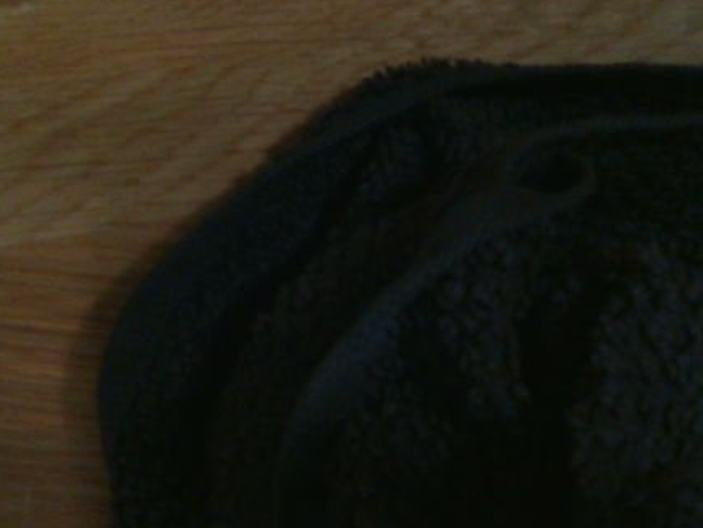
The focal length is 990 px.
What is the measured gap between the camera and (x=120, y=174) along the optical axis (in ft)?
0.59

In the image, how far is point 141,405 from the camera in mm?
162

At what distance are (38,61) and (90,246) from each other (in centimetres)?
3.8

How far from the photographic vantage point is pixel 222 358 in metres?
0.16

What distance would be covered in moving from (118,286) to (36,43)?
0.05 m

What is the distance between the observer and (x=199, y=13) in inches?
7.32

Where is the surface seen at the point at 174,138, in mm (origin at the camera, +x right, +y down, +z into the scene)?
(-33, -23, 182)

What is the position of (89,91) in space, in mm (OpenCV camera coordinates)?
(-49, -32, 184)

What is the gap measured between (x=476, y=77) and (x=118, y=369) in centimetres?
7.7

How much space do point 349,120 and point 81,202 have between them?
0.05 metres

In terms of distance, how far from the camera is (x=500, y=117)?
169mm

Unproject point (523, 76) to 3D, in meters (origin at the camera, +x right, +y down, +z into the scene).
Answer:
(0.029, -0.032, 0.169)

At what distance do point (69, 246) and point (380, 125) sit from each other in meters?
0.06

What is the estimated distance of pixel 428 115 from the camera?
0.556ft

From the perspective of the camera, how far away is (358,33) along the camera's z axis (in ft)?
0.60

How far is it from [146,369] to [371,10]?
78mm

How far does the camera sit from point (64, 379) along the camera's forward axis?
17.5 centimetres

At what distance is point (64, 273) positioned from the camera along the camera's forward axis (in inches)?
7.00
